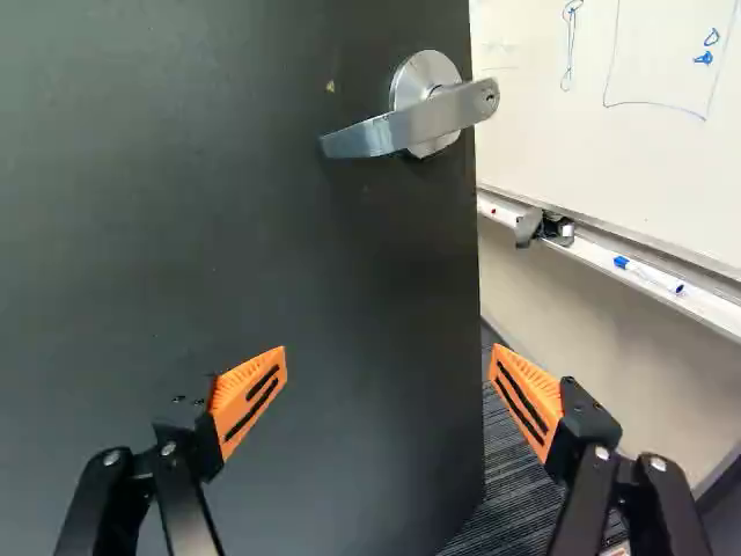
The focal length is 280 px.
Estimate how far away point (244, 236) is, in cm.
21.4
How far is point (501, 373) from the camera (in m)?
0.168
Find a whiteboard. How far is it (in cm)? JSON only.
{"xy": [616, 124], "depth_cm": 49.0}
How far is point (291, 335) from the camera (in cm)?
26.6
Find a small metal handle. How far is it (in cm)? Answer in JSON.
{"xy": [433, 104], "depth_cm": 18.5}
